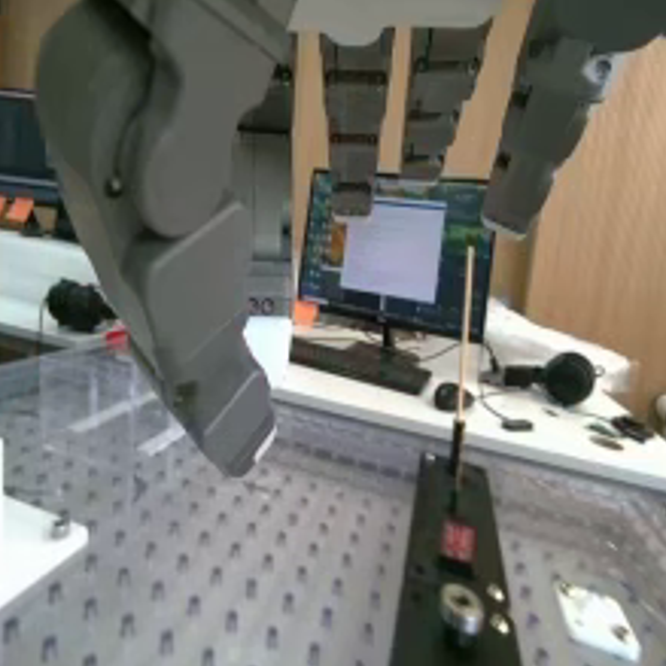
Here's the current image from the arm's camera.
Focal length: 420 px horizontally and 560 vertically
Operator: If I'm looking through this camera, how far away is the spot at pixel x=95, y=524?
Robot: About 30.2cm from the camera.
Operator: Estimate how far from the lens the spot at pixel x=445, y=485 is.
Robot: Looks like 40.2cm.
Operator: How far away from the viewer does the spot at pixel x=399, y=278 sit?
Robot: About 116.6cm from the camera.
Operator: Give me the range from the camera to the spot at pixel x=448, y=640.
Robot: Around 23.4cm.
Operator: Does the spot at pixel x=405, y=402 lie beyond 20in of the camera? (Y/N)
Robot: Y
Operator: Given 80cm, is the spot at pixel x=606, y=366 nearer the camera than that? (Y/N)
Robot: N
